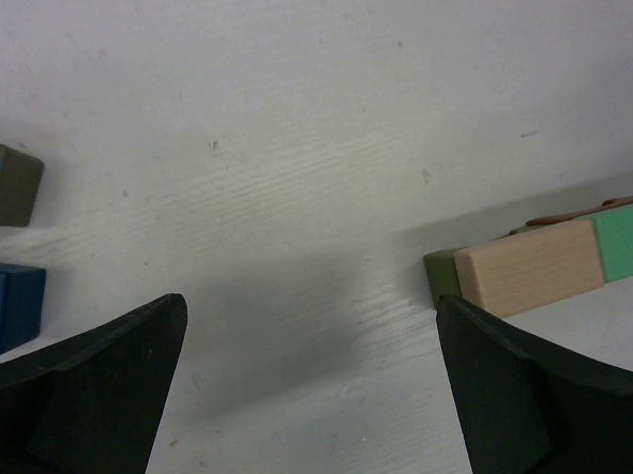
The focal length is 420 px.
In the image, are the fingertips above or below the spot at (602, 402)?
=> above
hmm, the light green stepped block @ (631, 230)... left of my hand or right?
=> right
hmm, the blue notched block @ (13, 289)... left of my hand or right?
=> left
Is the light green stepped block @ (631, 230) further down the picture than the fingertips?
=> no
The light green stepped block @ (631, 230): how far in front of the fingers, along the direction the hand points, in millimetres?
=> 49 millimetres
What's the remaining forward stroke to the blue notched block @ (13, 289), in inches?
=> 0.5 inches
